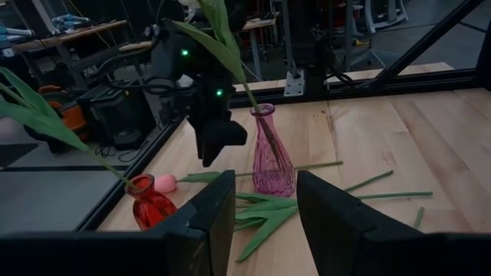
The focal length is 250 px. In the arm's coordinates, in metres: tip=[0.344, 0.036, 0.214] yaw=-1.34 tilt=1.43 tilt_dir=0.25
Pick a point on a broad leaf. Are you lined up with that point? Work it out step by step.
Broad leaf: at (50, 126)
Spot straight below the gripper: below the picture
Gap right in the picture ≈ -0.219 m
Gap up in the picture ≈ 0.144 m
Picture right, in the arm's axes = (cos(yaw), sin(yaw)) = (cos(-1.34), sin(-1.34)) = (0.229, -0.973)
Picture up, in the arm's axes = (-sin(yaw), cos(yaw)) = (0.973, 0.229)
Move = gap right · picture right + gap up · picture up = -0.219 · (0.229, -0.973) + 0.144 · (0.973, 0.229) = (0.090, 0.246) m
New position = tip + move = (0.344, 0.036) + (0.090, 0.246) = (0.434, 0.282) m
Distance to move = √(0.090² + 0.246²) = 0.262 m
Lined up (within 0.02 m)? 0.262 ≥ 0.02, so no
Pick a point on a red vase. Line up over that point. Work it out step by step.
Red vase: at (154, 207)
Spot straight below the gripper: below the picture
Gap right in the picture ≈ -0.154 m
Gap up in the picture ≈ 0.152 m
Picture right, in the arm's axes = (cos(yaw), sin(yaw)) = (cos(-1.34), sin(-1.34)) = (0.229, -0.973)
Picture up, in the arm's axes = (-sin(yaw), cos(yaw)) = (0.973, 0.229)
Move = gap right · picture right + gap up · picture up = -0.154 · (0.229, -0.973) + 0.152 · (0.973, 0.229) = (0.113, 0.185) m
New position = tip + move = (0.344, 0.036) + (0.113, 0.185) = (0.457, 0.221) m
Distance to move = √(0.113² + 0.185²) = 0.217 m
Lined up before the move (within 0.02 m)? 0.217 ≥ 0.02, so no
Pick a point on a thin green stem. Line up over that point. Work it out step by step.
Thin green stem: at (376, 177)
Spot straight below the gripper: below the picture
Gap right in the picture ≈ 0.161 m
Gap up in the picture ≈ 0.226 m
Picture right, in the arm's axes = (cos(yaw), sin(yaw)) = (cos(-1.34), sin(-1.34)) = (0.229, -0.973)
Picture up, in the arm's axes = (-sin(yaw), cos(yaw)) = (0.973, 0.229)
Move = gap right · picture right + gap up · picture up = 0.161 · (0.229, -0.973) + 0.226 · (0.973, 0.229) = (0.257, -0.105) m
New position = tip + move = (0.344, 0.036) + (0.257, -0.105) = (0.601, -0.069) m
Distance to move = √(0.257² + (-0.105)²) = 0.278 m
Lined up before the move (within 0.02 m)? 0.278 ≥ 0.02, so no
